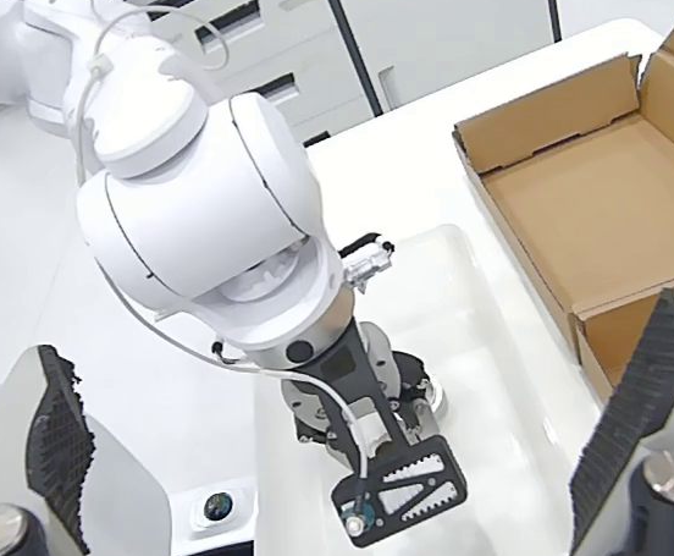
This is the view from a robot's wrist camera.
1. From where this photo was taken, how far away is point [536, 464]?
It's 41.7 cm away.
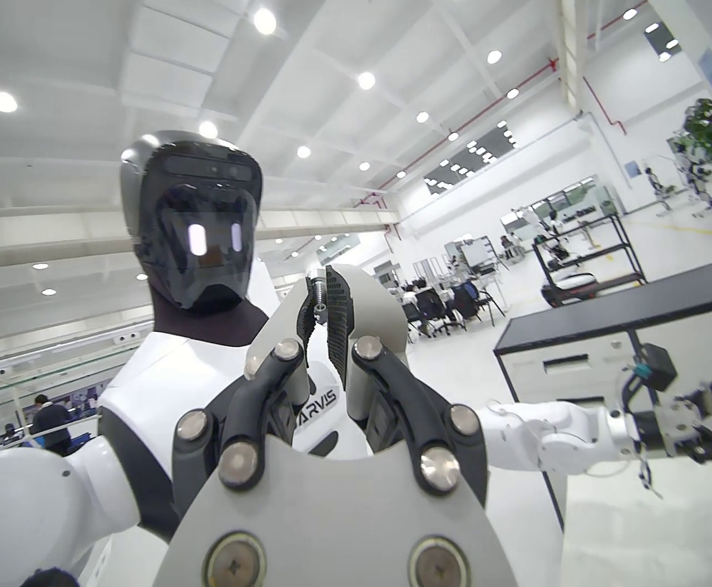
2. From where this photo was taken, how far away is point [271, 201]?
It's 634.6 cm away.
